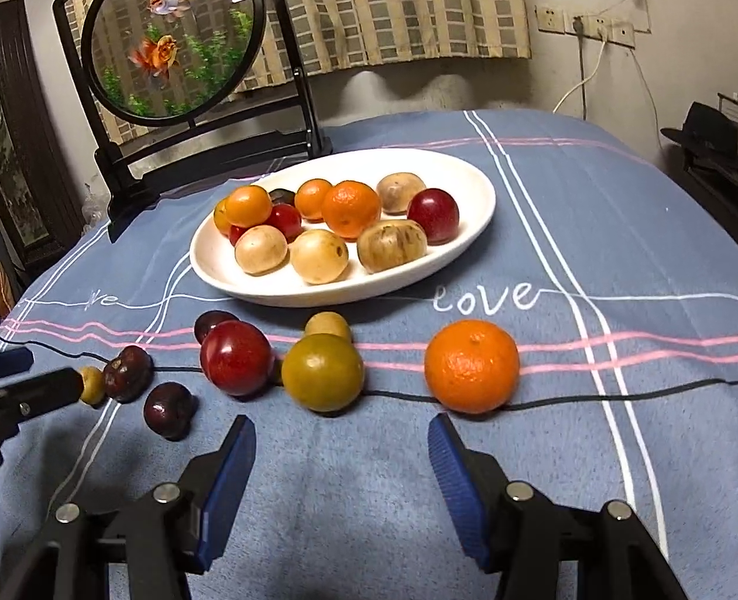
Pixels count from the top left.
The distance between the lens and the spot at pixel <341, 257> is 229 mm.
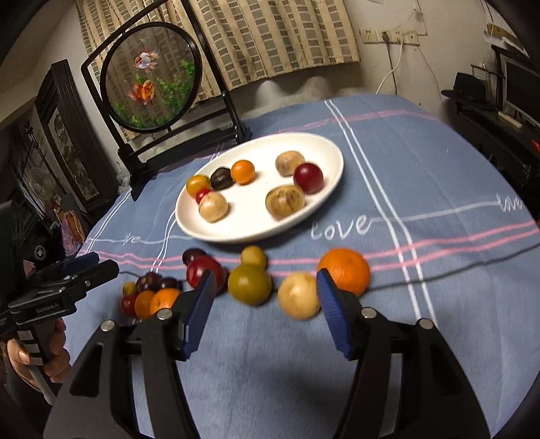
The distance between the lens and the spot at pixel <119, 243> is 347 mm.
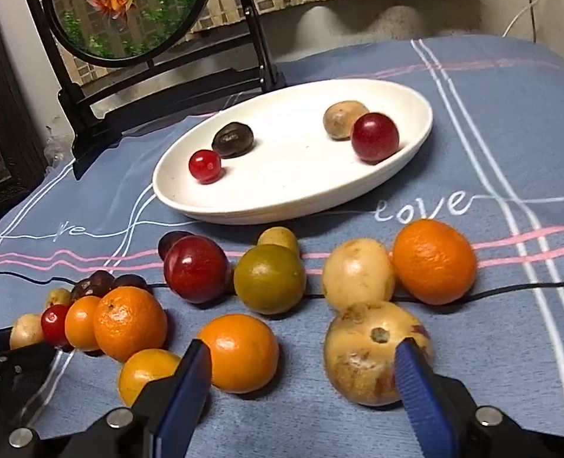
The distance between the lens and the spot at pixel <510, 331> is 138 mm.
